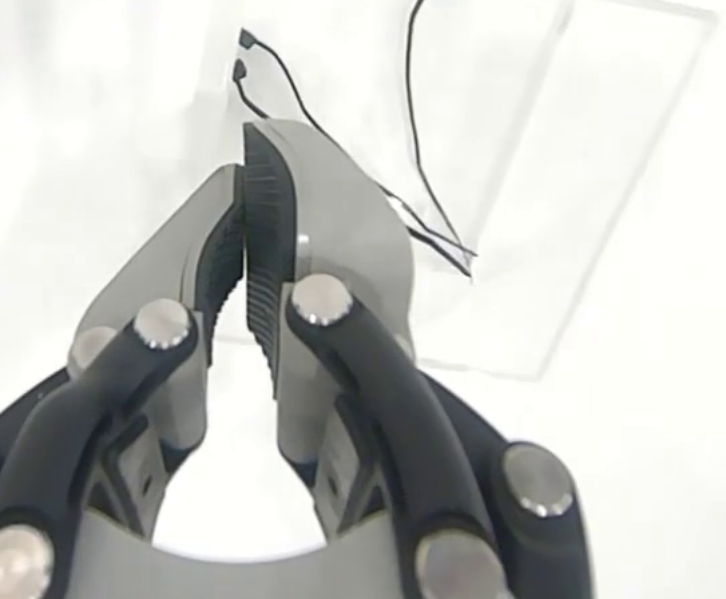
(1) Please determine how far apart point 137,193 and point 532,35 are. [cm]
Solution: 11.5 cm.
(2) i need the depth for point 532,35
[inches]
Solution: 6.1 in.
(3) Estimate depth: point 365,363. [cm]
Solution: 8.4 cm.
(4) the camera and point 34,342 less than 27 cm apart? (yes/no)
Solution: Yes.
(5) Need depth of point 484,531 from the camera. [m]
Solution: 0.072 m.
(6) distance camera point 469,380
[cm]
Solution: 22.5 cm.
